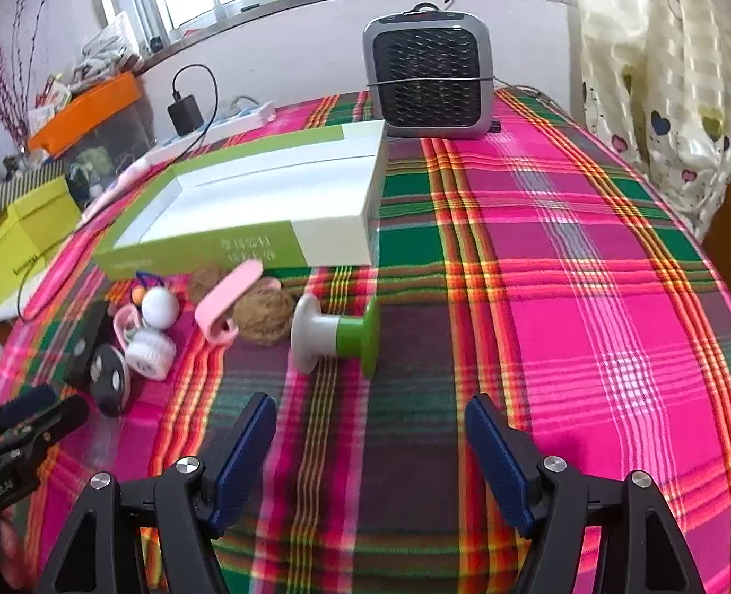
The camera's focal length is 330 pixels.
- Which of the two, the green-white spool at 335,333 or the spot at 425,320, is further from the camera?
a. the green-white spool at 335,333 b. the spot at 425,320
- b
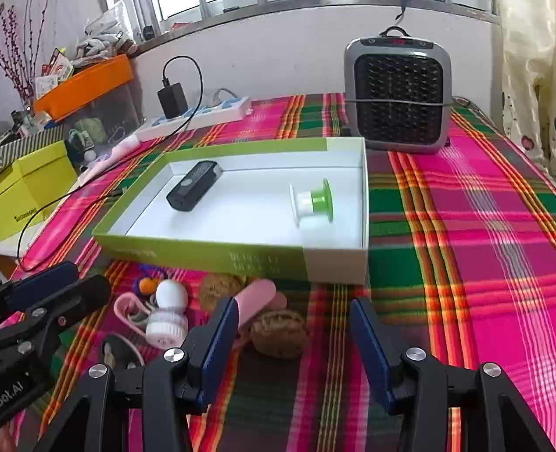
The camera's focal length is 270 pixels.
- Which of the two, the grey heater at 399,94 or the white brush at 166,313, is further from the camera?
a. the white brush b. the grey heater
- b
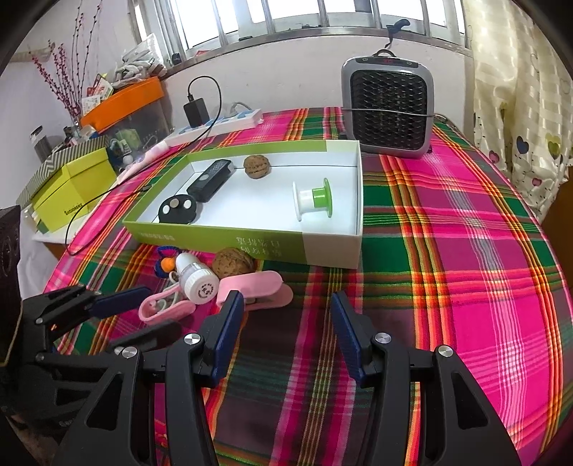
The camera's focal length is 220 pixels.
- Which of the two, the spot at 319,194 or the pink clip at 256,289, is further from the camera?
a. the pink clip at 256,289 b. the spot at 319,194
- b
